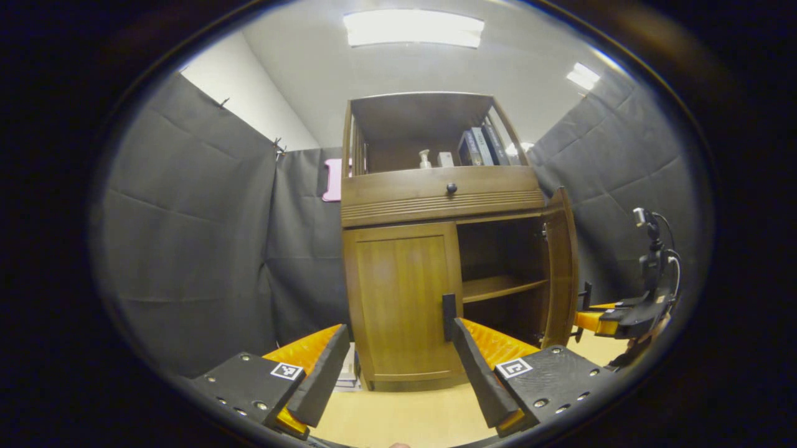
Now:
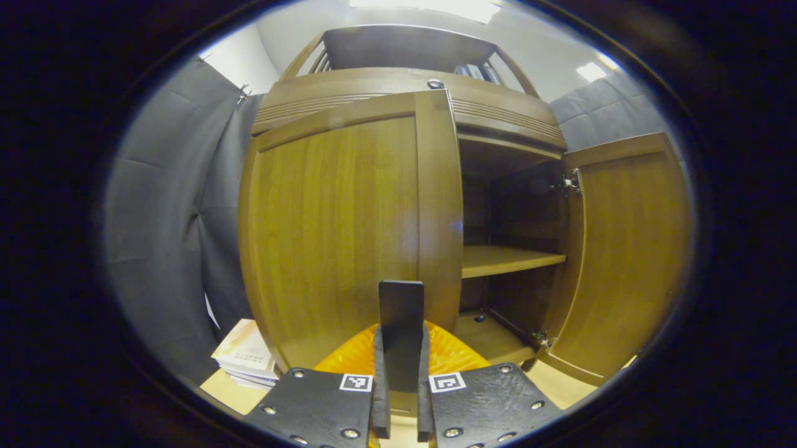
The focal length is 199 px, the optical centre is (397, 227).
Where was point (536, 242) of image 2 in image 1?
[531, 273]
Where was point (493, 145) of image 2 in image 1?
[490, 220]
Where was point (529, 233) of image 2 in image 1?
[527, 267]
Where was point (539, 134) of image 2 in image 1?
[523, 203]
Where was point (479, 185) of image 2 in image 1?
[492, 231]
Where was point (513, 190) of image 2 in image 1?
[515, 236]
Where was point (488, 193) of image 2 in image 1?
[499, 237]
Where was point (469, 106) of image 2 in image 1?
[473, 198]
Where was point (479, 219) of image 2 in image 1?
[494, 258]
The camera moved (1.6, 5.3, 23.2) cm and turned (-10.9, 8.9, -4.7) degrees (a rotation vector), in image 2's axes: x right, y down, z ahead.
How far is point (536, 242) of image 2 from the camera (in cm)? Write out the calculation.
In image 1: (531, 273)
Lens distortion: too large to triangulate
Depth by eye ≈ 37.6 cm
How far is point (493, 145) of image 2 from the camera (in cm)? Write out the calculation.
In image 1: (490, 220)
Lens distortion: too large to triangulate
Depth by eye ≈ 26.7 cm
